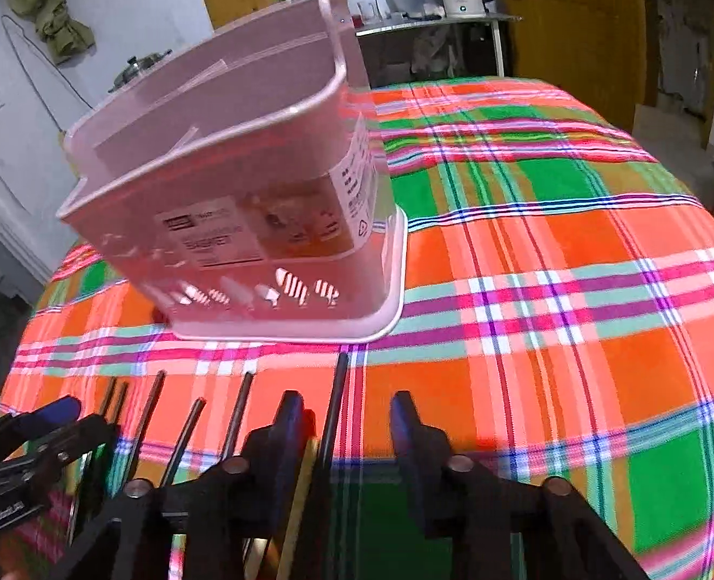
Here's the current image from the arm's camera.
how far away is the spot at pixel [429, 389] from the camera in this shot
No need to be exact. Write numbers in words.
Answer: Thirteen centimetres.
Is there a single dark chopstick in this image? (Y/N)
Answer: Y.
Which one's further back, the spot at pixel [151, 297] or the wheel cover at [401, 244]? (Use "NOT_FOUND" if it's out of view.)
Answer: NOT_FOUND
